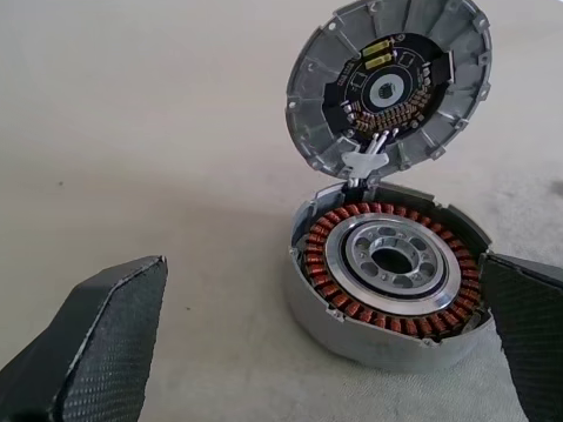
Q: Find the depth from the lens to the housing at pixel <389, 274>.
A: Roughly 0.18 m
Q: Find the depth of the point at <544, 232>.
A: Roughly 0.26 m
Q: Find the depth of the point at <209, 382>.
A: Roughly 0.17 m
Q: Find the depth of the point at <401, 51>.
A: Roughly 0.17 m
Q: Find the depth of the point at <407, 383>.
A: Roughly 0.18 m
